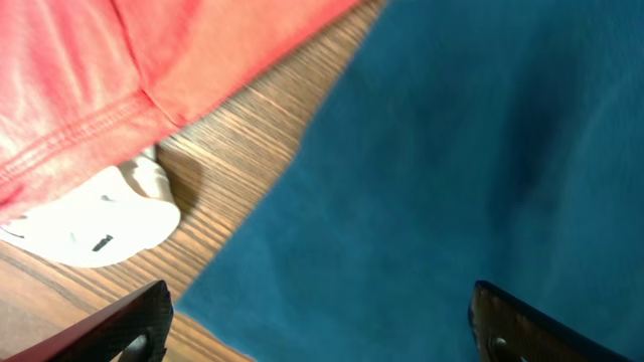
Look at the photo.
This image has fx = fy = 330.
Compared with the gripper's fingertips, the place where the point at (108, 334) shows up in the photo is lower.
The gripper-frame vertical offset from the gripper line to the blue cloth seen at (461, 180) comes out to 0.013 meters up.
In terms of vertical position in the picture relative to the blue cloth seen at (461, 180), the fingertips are further down.
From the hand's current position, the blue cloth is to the right.
